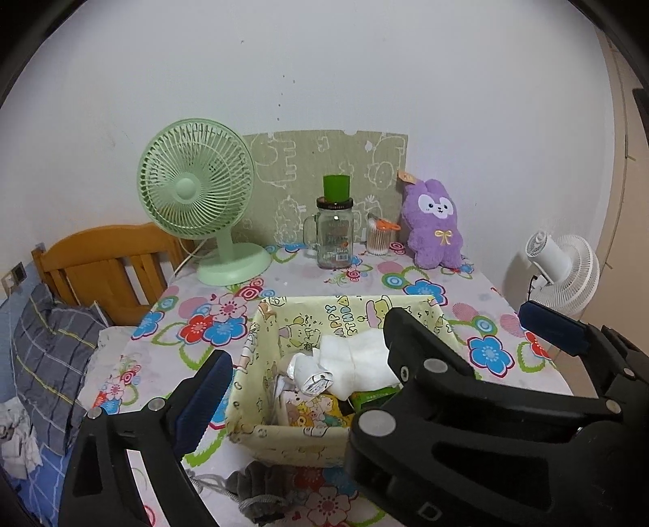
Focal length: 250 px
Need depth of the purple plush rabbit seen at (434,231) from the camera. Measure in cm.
49.0 cm

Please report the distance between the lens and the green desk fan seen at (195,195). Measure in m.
0.330 m

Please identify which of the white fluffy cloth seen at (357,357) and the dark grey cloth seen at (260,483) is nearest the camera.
The dark grey cloth

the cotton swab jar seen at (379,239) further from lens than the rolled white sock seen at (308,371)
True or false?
True

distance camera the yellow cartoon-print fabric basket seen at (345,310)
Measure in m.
0.269 m

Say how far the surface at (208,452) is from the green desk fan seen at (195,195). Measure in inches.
13.8 in

